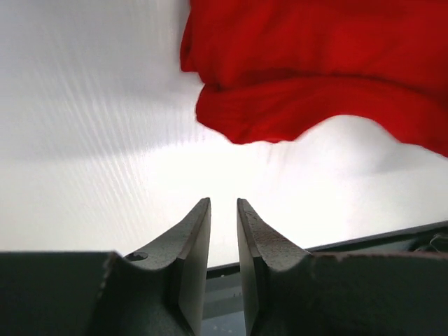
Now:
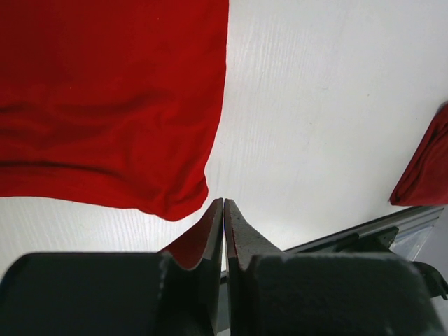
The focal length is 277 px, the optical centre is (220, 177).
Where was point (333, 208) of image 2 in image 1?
[428, 199]
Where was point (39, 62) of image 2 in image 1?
out of view
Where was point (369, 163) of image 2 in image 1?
out of view
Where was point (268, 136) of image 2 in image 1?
hidden
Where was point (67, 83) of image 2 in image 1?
out of view
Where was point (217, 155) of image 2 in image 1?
hidden
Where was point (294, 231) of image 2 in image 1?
[365, 222]
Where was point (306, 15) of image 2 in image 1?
out of view
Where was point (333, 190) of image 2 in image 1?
[437, 178]
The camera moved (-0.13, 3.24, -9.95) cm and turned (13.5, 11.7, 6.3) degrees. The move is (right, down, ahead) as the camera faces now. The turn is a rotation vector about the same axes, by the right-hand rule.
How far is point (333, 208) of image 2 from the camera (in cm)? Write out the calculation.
In image 1: (428, 199)
Lens distortion: too large to triangulate
Estimated depth ≈ 46.7 cm
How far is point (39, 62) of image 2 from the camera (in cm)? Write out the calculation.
In image 1: out of view, so can't triangulate
Estimated depth ≈ 17.4 cm
